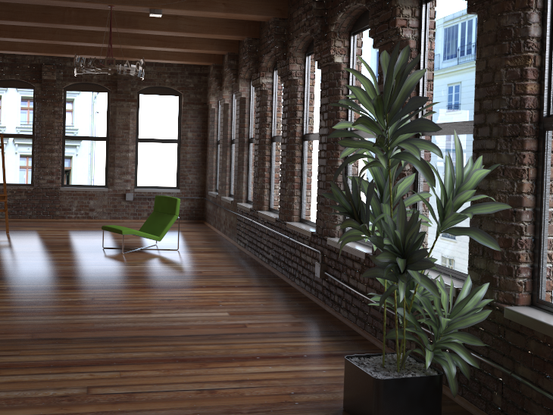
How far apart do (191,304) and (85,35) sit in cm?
549

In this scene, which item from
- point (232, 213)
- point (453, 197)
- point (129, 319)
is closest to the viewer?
point (453, 197)

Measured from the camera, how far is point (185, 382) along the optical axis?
14.3 feet

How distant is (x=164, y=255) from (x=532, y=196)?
6.56 meters

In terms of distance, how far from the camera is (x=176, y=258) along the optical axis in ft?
30.6

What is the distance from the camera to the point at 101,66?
7132mm

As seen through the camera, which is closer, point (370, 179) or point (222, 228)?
point (370, 179)

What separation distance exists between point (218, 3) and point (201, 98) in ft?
20.8

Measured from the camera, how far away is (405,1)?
5041 mm

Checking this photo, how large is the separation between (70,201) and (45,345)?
8923 millimetres

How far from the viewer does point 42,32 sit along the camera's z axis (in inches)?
392

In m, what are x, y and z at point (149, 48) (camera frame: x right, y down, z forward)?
(-2.04, -2.55, 10.57)

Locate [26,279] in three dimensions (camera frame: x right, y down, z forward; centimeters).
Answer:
(-280, 81, 743)

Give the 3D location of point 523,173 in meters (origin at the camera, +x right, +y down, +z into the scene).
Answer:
(1.35, -0.19, 3.74)

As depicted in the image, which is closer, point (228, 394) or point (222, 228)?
point (228, 394)

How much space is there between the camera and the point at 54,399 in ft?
13.0

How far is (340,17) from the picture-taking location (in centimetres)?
626

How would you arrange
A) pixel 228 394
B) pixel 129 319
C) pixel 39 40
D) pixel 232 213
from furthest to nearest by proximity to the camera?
pixel 232 213 → pixel 39 40 → pixel 129 319 → pixel 228 394

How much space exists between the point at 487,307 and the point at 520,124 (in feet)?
3.46

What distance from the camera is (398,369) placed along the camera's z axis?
3867mm

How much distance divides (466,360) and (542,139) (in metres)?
1.26

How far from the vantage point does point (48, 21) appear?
8.59 metres

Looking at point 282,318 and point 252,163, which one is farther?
point 252,163
